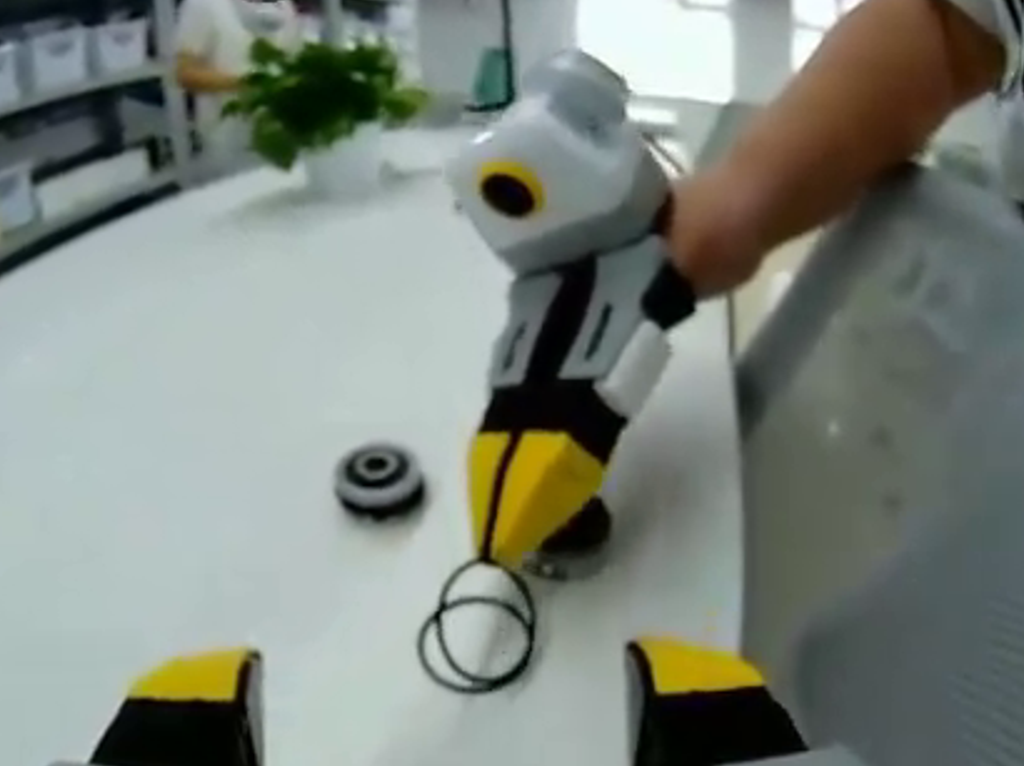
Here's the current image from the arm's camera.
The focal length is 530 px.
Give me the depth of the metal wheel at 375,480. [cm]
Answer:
24.0 cm.
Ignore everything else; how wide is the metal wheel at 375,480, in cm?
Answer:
4.0 cm.
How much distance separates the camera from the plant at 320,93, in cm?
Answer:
73.5 cm.
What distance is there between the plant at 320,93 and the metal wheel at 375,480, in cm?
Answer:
74.6 cm.
